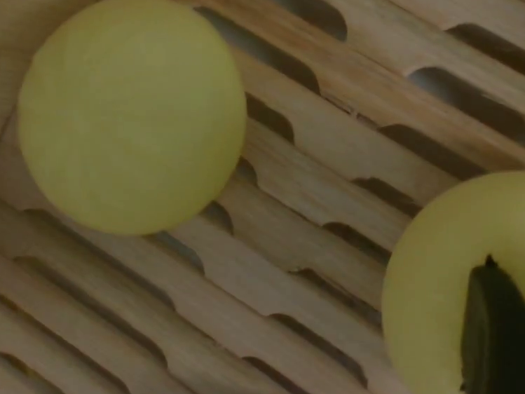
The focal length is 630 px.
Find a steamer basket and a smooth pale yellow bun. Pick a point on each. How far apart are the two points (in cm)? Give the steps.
Steamer basket: pixel (478, 36), depth ~ 15.0 cm
Smooth pale yellow bun: pixel (132, 97), depth ~ 13.5 cm
Difference in the image plane ~ 7.9 cm
Depth difference = 15.0 - 13.5 = 1.5 cm
Straight-line distance = sqrt(difference in the image plane**2 + depth difference**2) = sqrt(7.9**2 + 1.5**2) = 8.0 cm
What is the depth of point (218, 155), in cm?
14.4
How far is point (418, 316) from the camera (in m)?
0.12
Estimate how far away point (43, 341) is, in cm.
18.0
